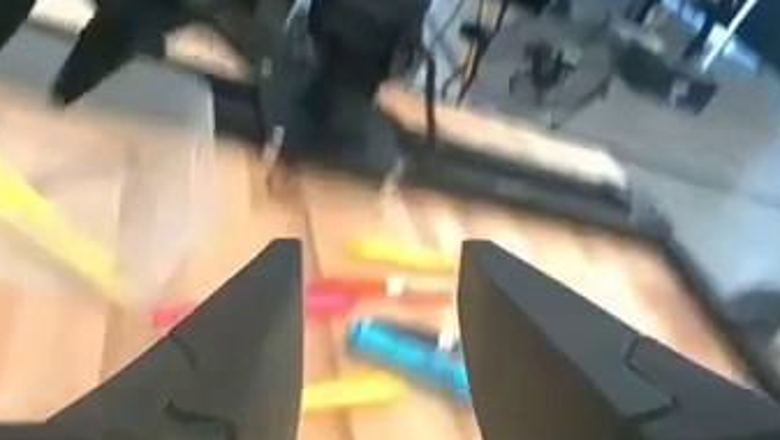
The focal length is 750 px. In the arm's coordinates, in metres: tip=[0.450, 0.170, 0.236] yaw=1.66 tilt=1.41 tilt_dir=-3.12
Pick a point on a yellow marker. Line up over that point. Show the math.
Yellow marker: at (24, 214)
Where the gripper would land: below the image
Error right in the image ≈ -0.099 m
Error up in the image ≈ 0.256 m
Image right, in the arm's axes = (cos(yaw), sin(yaw)) = (cos(1.66), sin(1.66)) = (-0.089, 0.996)
Image up, in the arm's axes = (-sin(yaw), cos(yaw)) = (-0.996, -0.089)
Move = error right × image right + error up × image up = -0.099 × (-0.089, 0.996) + 0.256 × (-0.996, -0.089) = (-0.246, -0.121) m
Target = tip + move = (0.450, 0.170) + (-0.246, -0.121) = (0.204, 0.049) m
Length of the move = √((-0.246)² + (-0.121)²) = 0.274 m
Lined up before the move (within 0.02 m)? 0.274 ≥ 0.02, so no
